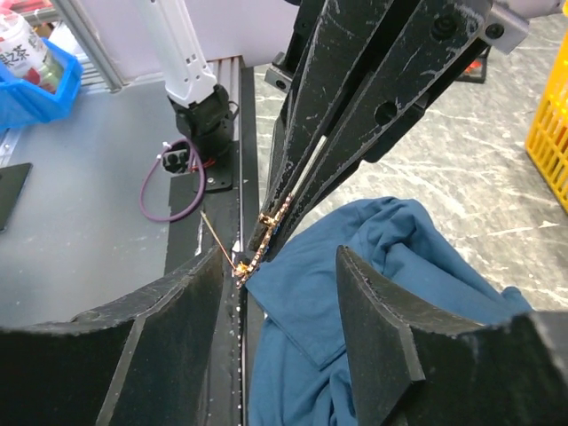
### How far must you still advance to be level with the blue cloth garment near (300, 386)? In inches, please. A rough figure will do. Just the number.
1

### Is the gripper more to the left than the blue cloth garment is? Yes or no?
yes

